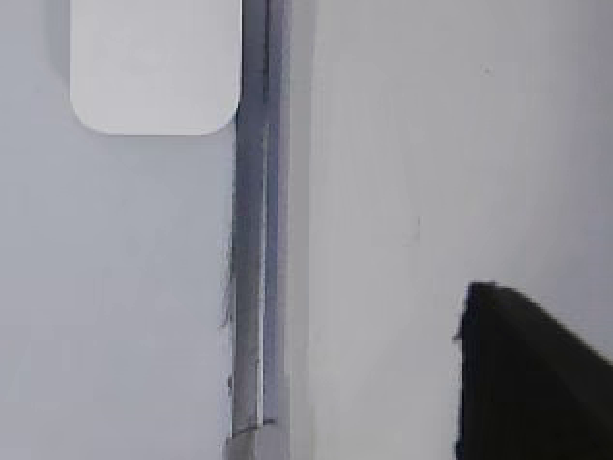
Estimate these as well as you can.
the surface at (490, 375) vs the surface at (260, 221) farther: the surface at (260, 221)
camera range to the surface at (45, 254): 36.0cm
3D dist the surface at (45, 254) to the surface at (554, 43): 21.6cm
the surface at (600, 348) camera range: 38.4cm
